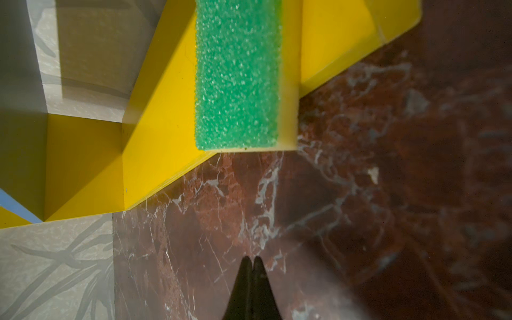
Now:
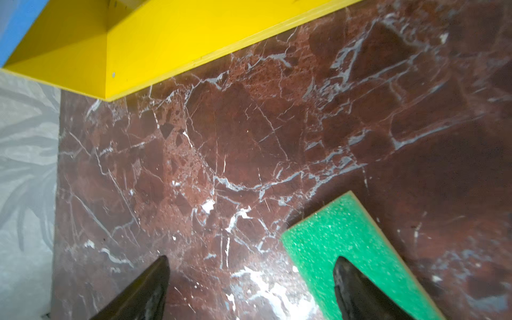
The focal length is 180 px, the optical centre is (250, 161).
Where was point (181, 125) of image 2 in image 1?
[164, 244]
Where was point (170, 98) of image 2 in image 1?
[156, 213]
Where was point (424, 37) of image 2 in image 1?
[346, 171]
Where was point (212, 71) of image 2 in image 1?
[175, 191]
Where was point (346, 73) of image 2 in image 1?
[271, 212]
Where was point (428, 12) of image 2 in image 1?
[342, 134]
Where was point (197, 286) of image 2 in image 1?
out of view
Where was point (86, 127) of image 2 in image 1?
[122, 230]
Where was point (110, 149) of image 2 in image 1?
[133, 254]
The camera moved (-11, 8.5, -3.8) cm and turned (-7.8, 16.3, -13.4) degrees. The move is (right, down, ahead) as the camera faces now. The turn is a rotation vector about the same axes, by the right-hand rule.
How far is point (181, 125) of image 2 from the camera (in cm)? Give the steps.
Same point in image 1: (164, 244)
Lens distortion: small, but non-square pixels can throw off triangulation
Estimated depth: about 25.7 cm
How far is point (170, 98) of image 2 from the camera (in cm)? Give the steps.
Same point in image 1: (156, 213)
Lens distortion: small
Corrected for the turn = (156, 213) rotated by (7.8, -16.3, 13.4) degrees = (71, 162)
Disparity in x = 71 - 170 = -99 px
Pixels from centre = 71 - 250 = -179 px
Depth = (focal length * move right - pixels from centre * move ahead) / disparity = (180 * (-11) - (-179) * (-3.8)) / (-99) = (-1980 - 680.2) / (-99) = -2660.2 / (-99) = 26.9 cm
